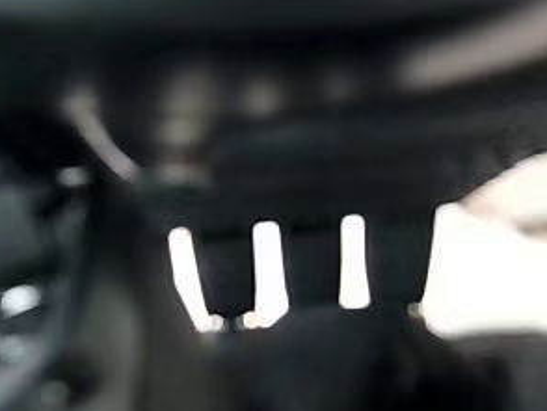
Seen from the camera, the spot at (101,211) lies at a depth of six centimetres.
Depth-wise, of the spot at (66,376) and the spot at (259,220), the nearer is the spot at (66,376).
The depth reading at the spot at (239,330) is twelve centimetres.
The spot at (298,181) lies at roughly eight centimetres from the camera.
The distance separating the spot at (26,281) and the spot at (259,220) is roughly four centimetres.
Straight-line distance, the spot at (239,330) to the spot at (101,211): six centimetres.
